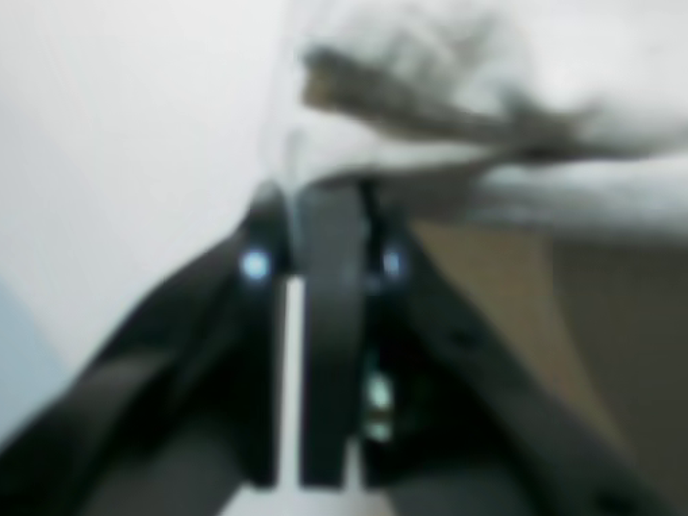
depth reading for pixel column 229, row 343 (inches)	3.6
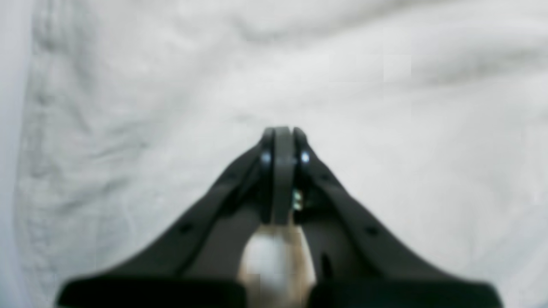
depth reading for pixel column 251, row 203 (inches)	3.7
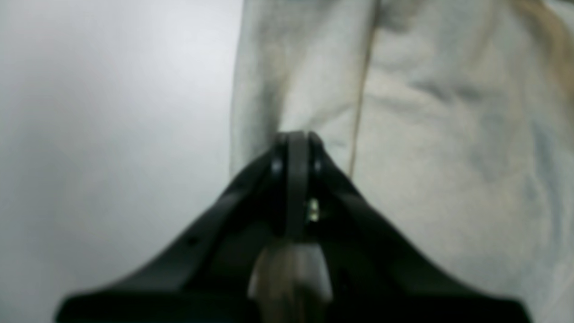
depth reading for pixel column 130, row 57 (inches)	4.7
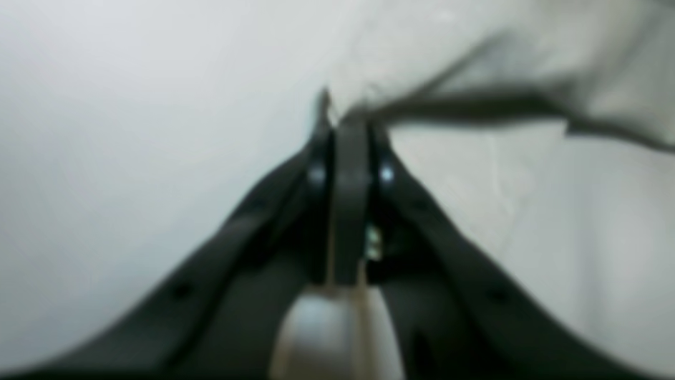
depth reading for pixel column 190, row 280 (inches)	2.6
